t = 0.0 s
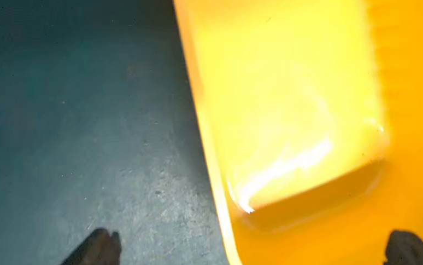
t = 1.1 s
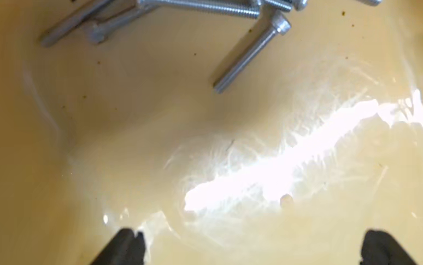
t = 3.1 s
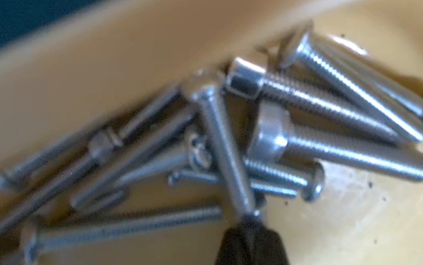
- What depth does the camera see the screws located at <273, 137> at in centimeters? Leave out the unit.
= 8.1
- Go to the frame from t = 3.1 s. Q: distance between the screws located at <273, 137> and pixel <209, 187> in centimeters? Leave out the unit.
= 2.2
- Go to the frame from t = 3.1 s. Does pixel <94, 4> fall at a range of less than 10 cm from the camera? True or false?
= True.
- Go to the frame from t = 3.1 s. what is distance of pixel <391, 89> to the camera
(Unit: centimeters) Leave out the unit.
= 8.0
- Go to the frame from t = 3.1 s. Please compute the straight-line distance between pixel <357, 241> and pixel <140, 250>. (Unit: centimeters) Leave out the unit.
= 5.6
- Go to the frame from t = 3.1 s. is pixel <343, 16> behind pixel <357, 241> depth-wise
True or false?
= False.
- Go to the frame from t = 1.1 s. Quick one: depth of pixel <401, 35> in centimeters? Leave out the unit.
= 12.9
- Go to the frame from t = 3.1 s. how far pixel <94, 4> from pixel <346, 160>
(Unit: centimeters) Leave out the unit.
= 6.5
